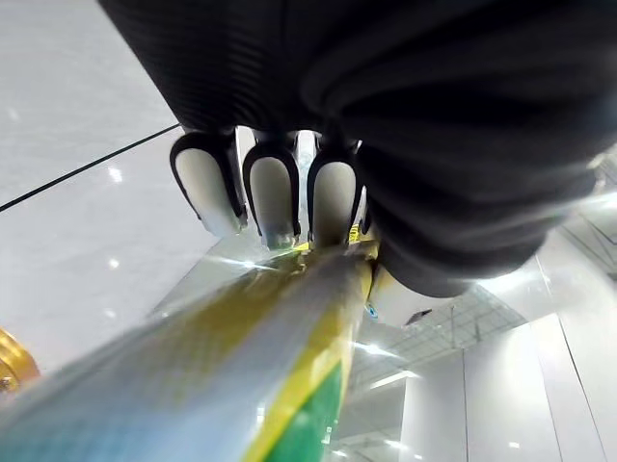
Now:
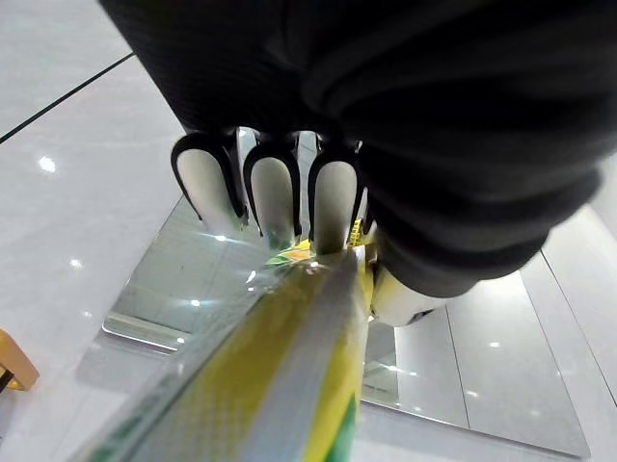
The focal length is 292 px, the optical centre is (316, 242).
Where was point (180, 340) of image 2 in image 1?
hidden
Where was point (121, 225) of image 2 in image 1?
[159, 259]
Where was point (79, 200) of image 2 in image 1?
[130, 231]
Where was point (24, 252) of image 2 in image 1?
[72, 269]
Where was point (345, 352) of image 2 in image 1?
on the gripper
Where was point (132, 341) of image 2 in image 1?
hidden
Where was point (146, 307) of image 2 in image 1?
hidden
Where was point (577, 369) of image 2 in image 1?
out of view
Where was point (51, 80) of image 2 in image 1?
[137, 125]
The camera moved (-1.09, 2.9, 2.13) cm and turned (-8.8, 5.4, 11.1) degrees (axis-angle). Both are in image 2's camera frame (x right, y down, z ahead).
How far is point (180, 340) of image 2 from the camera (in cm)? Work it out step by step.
Match in image 1: hidden, so can't triangulate
Depth by eye ≈ 33.5 cm
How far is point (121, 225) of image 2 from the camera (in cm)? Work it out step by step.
Match in image 1: (159, 259)
Lens distortion: small
Without the rotation = (159, 259) rotated by (8.8, -5.4, -11.1) degrees = (125, 248)
Parallax in y = 248 - 225 = 23 px
Pixels from centre = 248 - 242 = 6 px
Depth = (focal length × move down - pixels from centre × move ahead) / parallax = (292 × 2.9 - 6 × 2.13) / 23 = (846.8 - 12.78) / 23 = 834.02 / 23 = 36.3 cm
